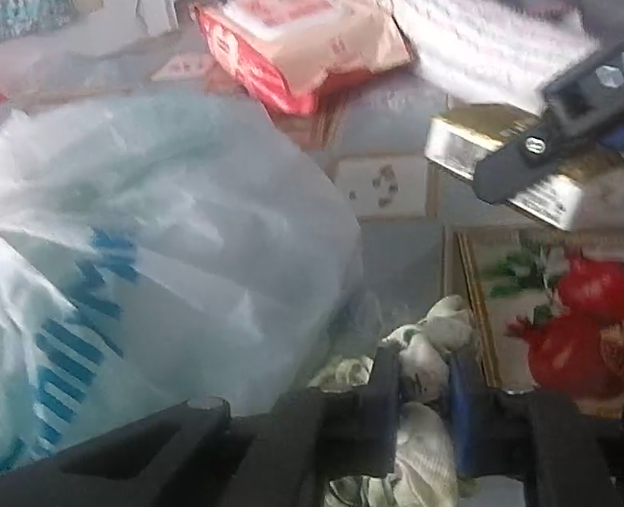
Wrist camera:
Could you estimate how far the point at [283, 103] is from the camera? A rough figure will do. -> roughly 440 millimeters
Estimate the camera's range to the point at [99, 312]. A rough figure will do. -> roughly 183 millimeters
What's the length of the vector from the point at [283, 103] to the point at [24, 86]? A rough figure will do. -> roughly 1548 millimeters
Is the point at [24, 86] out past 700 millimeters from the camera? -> yes
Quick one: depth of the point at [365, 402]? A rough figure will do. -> roughly 104 millimeters
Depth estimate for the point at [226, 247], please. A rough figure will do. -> roughly 211 millimeters
